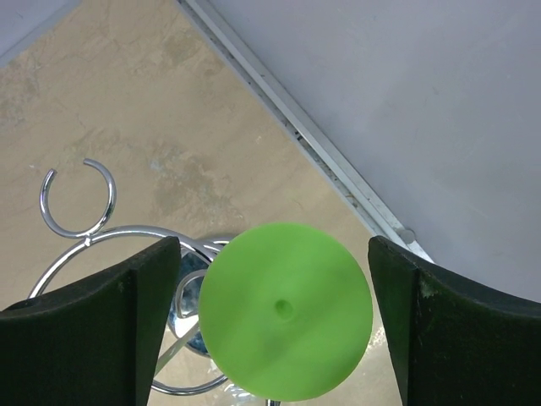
hey which is further back, the surface at (349, 104) or the surface at (368, 211)
Answer:
the surface at (368, 211)
What's the depth of the surface at (88, 16) in this frame?
Answer:
45.3 cm
From the camera, how far is the surface at (434, 68)?
Answer:
22.0 cm
Tell me whether the surface at (55, 39) is closer to the camera than the surface at (407, 380). Answer yes or no.
Answer:
no
How much is the distance from the surface at (55, 39) to the surface at (274, 188)?
Answer:
37.1 cm
